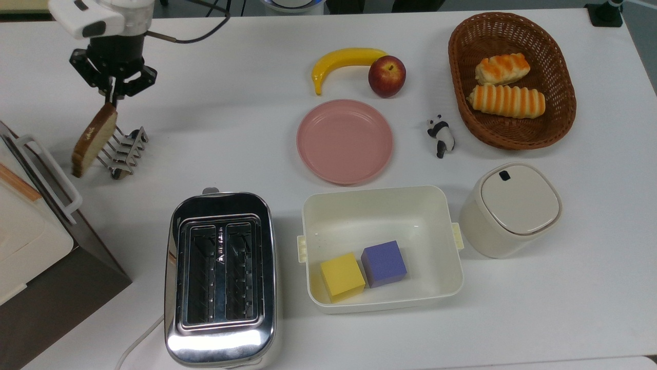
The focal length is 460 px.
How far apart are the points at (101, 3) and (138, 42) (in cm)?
8.3
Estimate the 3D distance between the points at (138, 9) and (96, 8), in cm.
5.1
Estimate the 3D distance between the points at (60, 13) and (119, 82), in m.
0.159
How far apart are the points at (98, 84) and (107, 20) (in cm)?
17.1
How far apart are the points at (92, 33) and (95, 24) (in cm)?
1.3
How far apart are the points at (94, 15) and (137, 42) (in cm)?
8.3
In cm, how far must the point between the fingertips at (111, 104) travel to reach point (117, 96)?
3.0
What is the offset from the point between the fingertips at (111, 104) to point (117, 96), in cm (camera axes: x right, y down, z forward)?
2.0, -0.9, -2.1
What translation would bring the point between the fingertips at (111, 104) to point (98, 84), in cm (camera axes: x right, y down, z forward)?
0.0, -2.4, -4.4
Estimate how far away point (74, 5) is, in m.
0.596
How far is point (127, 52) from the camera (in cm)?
67.5
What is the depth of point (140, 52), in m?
0.703
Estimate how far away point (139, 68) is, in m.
0.726
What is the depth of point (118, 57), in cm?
67.7
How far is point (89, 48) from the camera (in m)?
0.692
